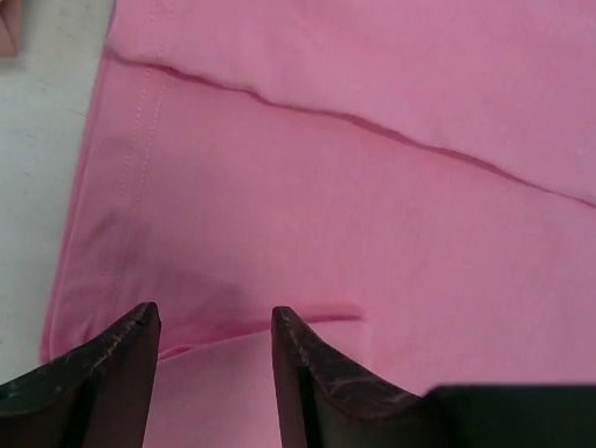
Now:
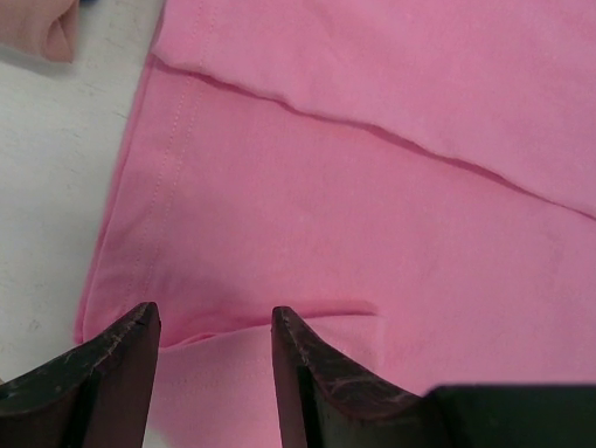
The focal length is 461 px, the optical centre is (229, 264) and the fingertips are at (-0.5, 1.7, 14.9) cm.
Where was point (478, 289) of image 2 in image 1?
[471, 287]
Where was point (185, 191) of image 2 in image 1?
[152, 193]
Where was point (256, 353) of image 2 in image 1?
[238, 365]
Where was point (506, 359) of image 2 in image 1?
[502, 360]
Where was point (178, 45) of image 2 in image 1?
[134, 34]
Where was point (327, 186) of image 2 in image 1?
[306, 183]
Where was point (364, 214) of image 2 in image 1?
[346, 212]
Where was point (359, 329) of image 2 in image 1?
[344, 334]
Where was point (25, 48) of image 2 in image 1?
out of view
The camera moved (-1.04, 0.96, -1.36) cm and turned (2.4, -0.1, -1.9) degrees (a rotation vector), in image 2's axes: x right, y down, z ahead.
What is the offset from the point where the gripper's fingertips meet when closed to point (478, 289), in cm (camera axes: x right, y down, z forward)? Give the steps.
Match in image 1: (471, 287)
Lens distortion: small
Corrected for the turn = (471, 287) rotated by (-2.4, 0.1, 1.9) degrees = (472, 315)
Disparity in y = 315 - 289 = 26 px
Pixels from centre = 315 - 264 = 51 px
Depth = (focal length * move down - pixels from centre * move ahead) / disparity = (461 * 0.96 - 51 * (-1.36)) / 26 = (442.56 - (-69.36)) / 26 = 511.92 / 26 = 19.7 cm
Right of the camera ~ 10.8 cm
Down from the camera ~ 1.1 cm
From the fingertips = (right, down, depth) - fingertips = (10.8, 1.1, 19.7) - (-0.5, 1.7, 14.9) = (11.3, -0.6, 4.8) cm
Is that point where the fingertips would close? no
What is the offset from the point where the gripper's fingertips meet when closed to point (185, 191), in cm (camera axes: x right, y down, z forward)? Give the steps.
Match in image 1: (152, 193)
Lens distortion: small
Corrected for the turn = (152, 193) rotated by (-2.4, 0.1, 1.9) degrees = (155, 210)
Disparity in x = 155 - 185 = -30 px
Pixels from centre = 155 - 229 = -74 px
Depth = (focal length * move right - pixels from centre * move ahead) / disparity = (461 * (-1.04) - (-74) * (-1.36)) / (-30) = (-479.44 - 100.64) / (-30) = -580.08 / (-30) = 19.3 cm
Right of the camera = (x - centre x) * depth / focal length = (185 - 229) * 19.3 / 461 = -1.8 cm
Down from the camera = (y - centre y) * depth / focal length = (191 - 264) * 19.3 / 461 = -3.1 cm
From the fingertips = (right, down, depth) - fingertips = (-1.8, -3.1, 19.3) - (-0.5, 1.7, 14.9) = (-1.3, -4.8, 4.4) cm
Is that point where the fingertips would close? no
